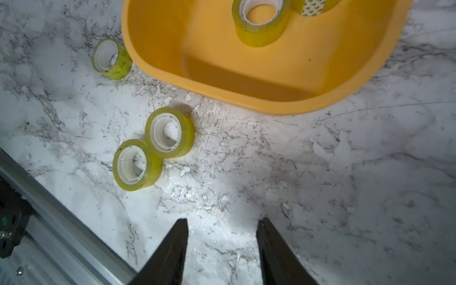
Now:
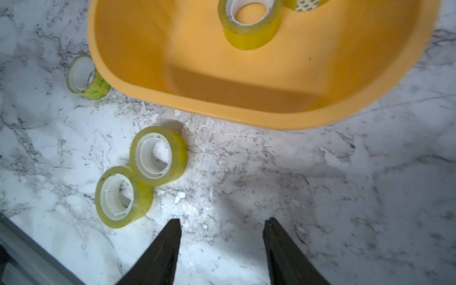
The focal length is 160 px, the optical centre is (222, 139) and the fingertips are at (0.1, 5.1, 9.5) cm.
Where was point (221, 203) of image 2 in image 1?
[220, 179]
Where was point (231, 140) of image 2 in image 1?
[233, 126]
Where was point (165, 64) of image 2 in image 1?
[181, 52]
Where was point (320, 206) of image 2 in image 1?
[304, 188]
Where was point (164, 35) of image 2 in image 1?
[183, 27]
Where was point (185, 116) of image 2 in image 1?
[195, 101]
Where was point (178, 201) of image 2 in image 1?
[183, 174]
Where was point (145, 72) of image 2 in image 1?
[164, 59]
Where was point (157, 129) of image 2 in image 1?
[170, 110]
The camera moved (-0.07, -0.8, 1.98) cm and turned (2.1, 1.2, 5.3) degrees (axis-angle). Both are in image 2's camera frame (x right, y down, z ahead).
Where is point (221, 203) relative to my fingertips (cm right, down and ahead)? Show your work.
Same point in image 1: (220, 179)
Lens distortion: small
Corrected for the turn = (220, 179) rotated by (-2.1, -1.2, -5.3) degrees = (221, 185)
Shift in y = 185 - 203 = -18 px
Pixels from centre = 185 - 139 = 46 px
Depth = (focal length * move down - pixels from centre * move ahead) / shift = (160 * (-0.8) - 46 * 1.98) / (-18) = (-128 - 91.08) / (-18) = -219.08 / (-18) = 12.2 cm
Right of the camera ~ -0.1 cm
Down from the camera ~ 4.6 cm
Offset = (right, down, depth) - fingertips = (-0.1, 4.6, 12.2) - (0.1, 5.1, 9.5) = (-0.2, -0.5, 2.7) cm
Would the fingertips close on that exact spot? no
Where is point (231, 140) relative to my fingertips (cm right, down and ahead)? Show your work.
Same point in image 1: (233, 126)
Lens distortion: small
Corrected for the turn = (233, 126) rotated by (-2.1, -1.2, -5.3) degrees = (229, 131)
Shift in y = 131 - 140 = -9 px, too small to triangulate
Depth ~ 13.6 cm
Right of the camera = (x - centre x) * depth / focal length = (231 - 222) * 13.6 / 160 = 0.8 cm
Down from the camera = (y - centre y) * depth / focal length = (140 - 139) * 13.6 / 160 = 0.1 cm
Offset = (right, down, depth) - fingertips = (0.8, 0.1, 13.6) - (0.1, 5.1, 9.5) = (0.7, -5.0, 4.1) cm
Would the fingertips close on that exact spot? no
